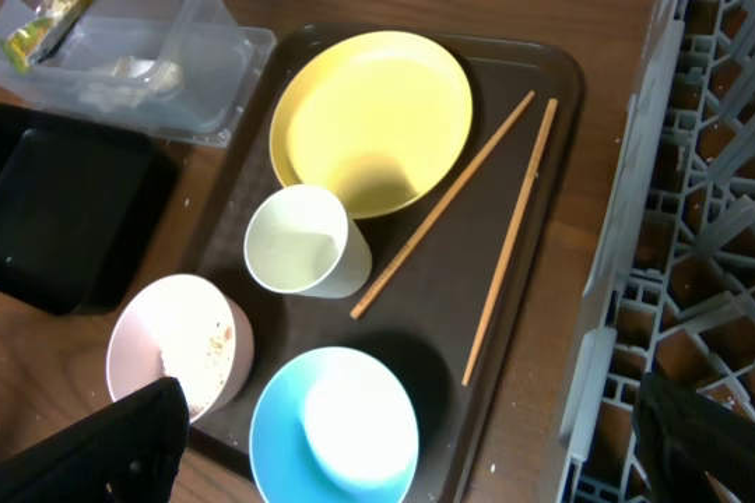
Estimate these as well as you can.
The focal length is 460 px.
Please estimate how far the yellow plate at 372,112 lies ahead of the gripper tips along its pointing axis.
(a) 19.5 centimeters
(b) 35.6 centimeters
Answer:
b
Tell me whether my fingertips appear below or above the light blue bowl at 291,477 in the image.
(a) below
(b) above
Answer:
b
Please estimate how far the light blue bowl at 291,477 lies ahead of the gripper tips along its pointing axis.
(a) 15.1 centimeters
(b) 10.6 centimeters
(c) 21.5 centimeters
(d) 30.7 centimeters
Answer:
a
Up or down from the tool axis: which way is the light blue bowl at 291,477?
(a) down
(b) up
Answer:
a
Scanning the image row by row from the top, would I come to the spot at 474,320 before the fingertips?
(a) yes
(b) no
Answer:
a
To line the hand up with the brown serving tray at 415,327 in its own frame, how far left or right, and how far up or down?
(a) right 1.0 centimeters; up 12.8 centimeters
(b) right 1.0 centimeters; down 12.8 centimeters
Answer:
b
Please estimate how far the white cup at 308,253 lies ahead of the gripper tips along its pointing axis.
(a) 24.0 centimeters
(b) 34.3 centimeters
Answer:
a
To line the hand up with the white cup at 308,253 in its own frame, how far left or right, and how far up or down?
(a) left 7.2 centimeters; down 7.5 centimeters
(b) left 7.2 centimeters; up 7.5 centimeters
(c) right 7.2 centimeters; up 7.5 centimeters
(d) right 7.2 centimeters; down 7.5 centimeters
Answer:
a
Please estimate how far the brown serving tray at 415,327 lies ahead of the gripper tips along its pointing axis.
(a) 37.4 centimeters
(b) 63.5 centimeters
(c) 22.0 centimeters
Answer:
c
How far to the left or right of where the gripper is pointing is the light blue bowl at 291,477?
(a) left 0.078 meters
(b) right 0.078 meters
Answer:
a
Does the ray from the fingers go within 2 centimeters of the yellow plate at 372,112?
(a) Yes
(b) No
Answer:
b
